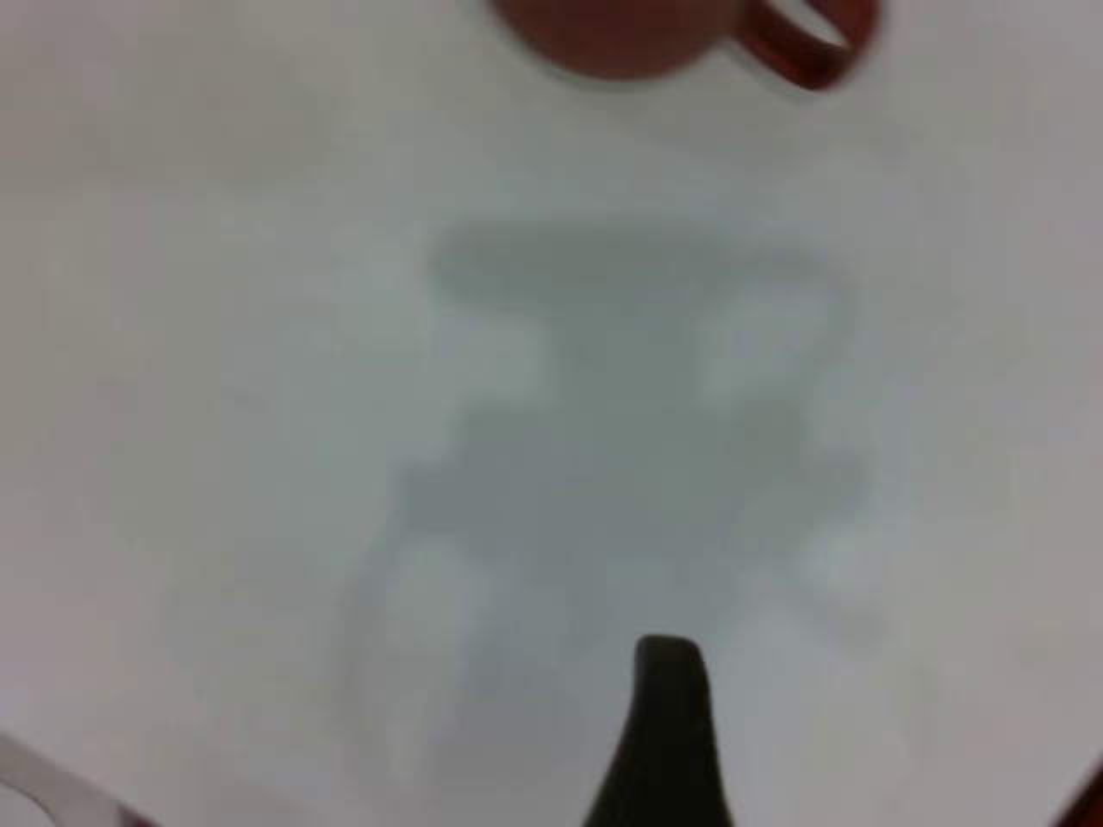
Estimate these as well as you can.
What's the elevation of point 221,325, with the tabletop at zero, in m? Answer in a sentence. It's 0.000m up.
